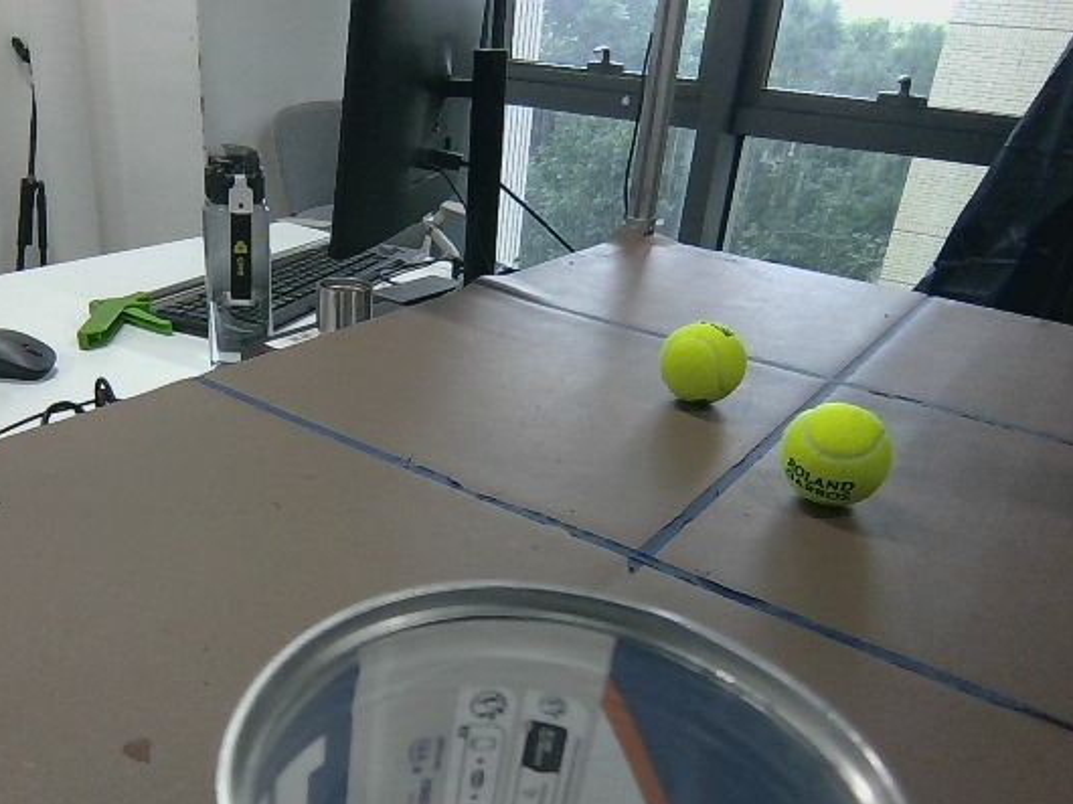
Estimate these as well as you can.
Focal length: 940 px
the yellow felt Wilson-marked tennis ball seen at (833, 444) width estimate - 6.6 cm
